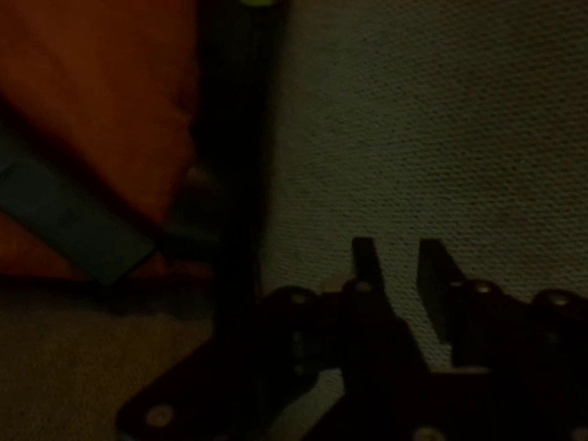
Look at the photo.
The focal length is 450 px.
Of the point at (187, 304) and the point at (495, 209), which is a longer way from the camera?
The point at (187, 304) is farther.
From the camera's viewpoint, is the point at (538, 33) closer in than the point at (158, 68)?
yes
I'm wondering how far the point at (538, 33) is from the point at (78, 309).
Around 31.1 cm, point to point.
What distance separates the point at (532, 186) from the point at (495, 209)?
They're about 1.7 cm apart.
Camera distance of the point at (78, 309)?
Roughly 31.4 cm.
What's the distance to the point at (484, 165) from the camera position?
18.9 cm.
